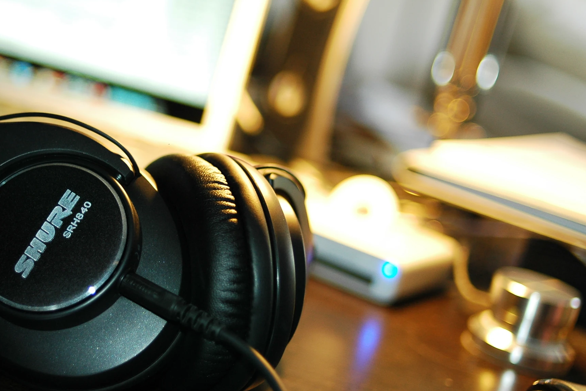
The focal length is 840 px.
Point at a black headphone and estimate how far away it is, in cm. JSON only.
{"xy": [88, 240], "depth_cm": 33.2}
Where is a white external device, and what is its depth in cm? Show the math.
Pixel: (374, 243)
Edges: (307, 203), (444, 283)
Span in the image = √((444 − 307)² + (283 − 203)²) = 159 px
True span ≈ 10.4 cm
Depth = focal length × true span / span in the image = 840 × 10.4 / 159 = 54.9 cm
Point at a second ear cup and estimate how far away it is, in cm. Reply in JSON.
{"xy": [217, 271], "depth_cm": 33.1}
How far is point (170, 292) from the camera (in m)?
0.330
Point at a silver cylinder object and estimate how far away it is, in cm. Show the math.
Pixel: (526, 322)
Edges: (468, 320), (574, 323)
Span in the image = √((574 − 468)² + (323 − 320)²) = 106 px
True span ≈ 6.2 cm
Depth = focal length × true span / span in the image = 840 × 6.2 / 106 = 49.1 cm
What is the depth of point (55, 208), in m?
0.336
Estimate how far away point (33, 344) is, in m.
0.334
